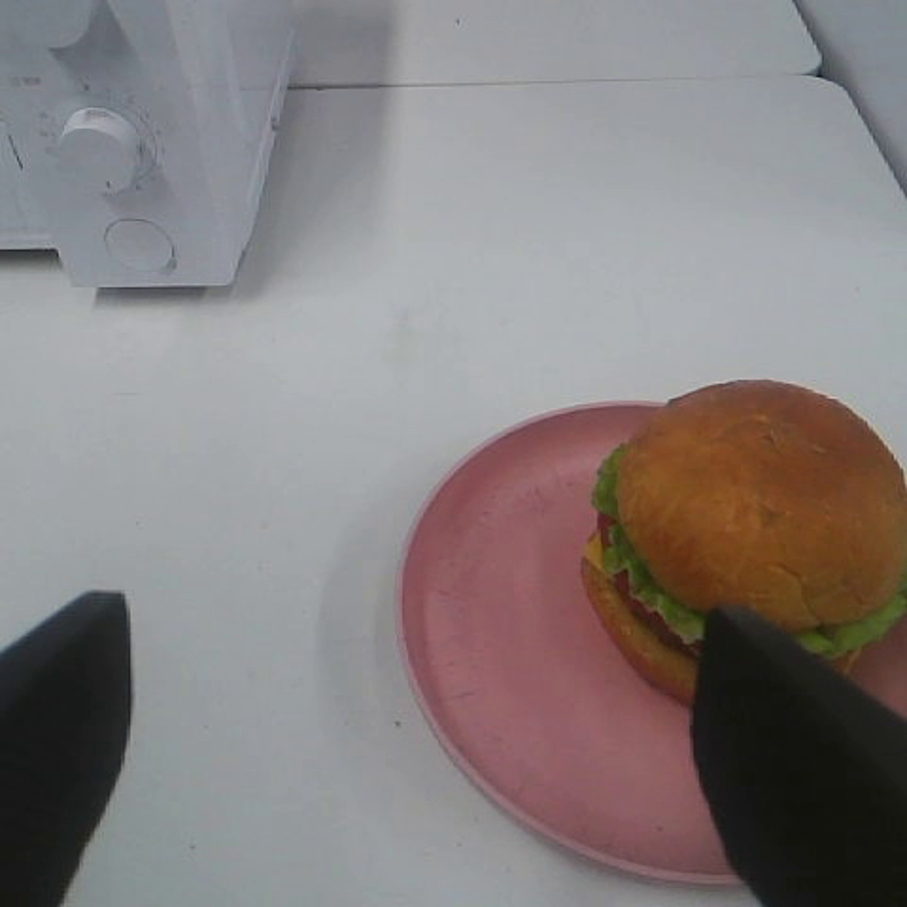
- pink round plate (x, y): x=511, y=626
